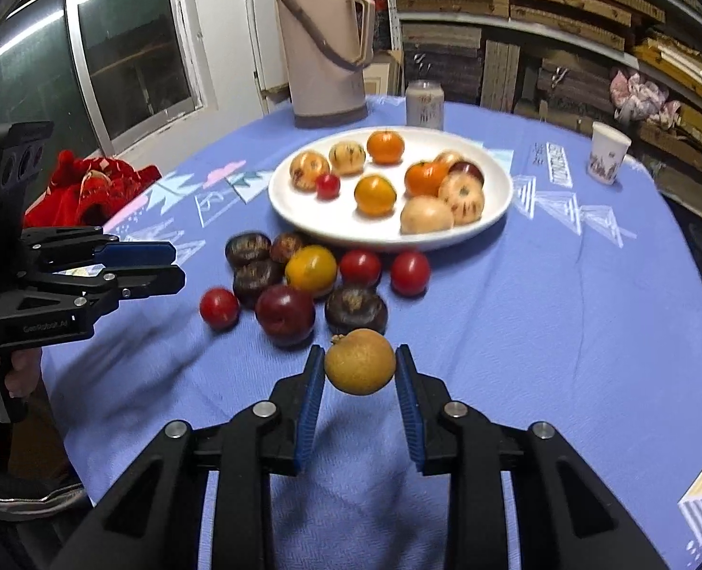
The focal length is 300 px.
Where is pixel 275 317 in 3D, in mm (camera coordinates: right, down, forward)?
(-48, 20, 181)

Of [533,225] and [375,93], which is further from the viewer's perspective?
[375,93]

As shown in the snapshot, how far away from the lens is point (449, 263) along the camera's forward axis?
0.780ft

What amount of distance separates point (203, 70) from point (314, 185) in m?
1.401

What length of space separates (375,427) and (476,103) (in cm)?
148.8

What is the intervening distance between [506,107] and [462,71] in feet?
0.886

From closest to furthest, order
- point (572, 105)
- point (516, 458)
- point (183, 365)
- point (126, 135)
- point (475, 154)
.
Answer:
point (516, 458) → point (183, 365) → point (475, 154) → point (572, 105) → point (126, 135)

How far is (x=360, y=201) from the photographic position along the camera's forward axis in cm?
26.4

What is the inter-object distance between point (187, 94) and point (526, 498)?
5.689 ft

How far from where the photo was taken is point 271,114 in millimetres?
631

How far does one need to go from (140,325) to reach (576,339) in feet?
1.218

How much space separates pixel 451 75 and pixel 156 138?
142.1cm

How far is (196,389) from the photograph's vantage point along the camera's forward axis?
7.06 inches

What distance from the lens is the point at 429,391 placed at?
90mm

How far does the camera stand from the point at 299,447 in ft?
0.228

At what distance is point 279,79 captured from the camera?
138.0 cm

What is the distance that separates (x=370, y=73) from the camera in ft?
3.852

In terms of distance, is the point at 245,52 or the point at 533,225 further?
the point at 245,52

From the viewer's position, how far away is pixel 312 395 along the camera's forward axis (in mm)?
92

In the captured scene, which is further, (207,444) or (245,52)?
(245,52)

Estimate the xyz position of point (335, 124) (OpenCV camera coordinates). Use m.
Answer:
(-0.032, -0.314, 0.514)

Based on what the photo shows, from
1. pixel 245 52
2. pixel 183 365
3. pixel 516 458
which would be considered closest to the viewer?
pixel 516 458

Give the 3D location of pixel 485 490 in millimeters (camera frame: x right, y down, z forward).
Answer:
(29, 45, 47)
